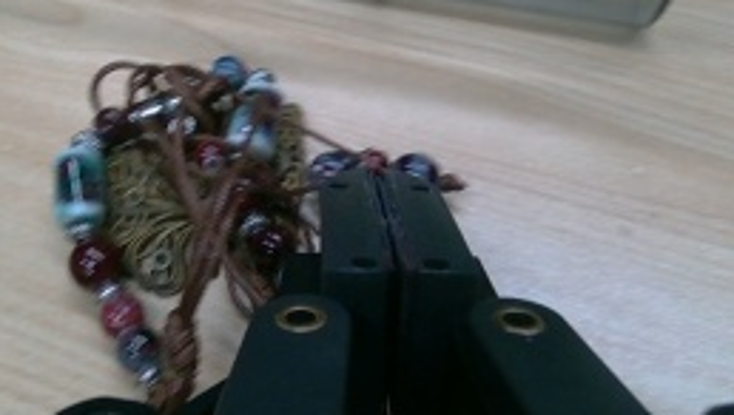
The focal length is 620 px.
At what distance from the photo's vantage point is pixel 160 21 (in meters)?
0.151

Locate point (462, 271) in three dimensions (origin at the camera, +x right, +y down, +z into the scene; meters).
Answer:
(0.011, 0.008, 0.077)

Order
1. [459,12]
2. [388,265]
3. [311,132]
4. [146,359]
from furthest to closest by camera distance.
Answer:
[459,12], [311,132], [146,359], [388,265]

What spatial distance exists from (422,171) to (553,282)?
1.23 inches

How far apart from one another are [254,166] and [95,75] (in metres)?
0.067

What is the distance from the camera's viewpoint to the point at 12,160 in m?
0.129

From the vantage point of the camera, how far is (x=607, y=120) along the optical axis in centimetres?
13.2

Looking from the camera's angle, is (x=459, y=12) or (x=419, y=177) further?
(x=459, y=12)

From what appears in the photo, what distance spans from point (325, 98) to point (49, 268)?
6.7cm

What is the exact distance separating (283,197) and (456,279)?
3.4 cm

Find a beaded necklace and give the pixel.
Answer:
(177, 191)

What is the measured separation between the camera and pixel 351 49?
144mm

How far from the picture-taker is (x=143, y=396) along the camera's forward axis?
0.322ft

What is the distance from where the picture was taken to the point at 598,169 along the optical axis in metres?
0.126

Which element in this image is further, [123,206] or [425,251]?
[123,206]

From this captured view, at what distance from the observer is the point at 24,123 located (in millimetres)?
134

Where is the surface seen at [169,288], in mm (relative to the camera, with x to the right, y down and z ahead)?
(-33, 13, 101)

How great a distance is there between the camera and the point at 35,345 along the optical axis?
0.107 metres
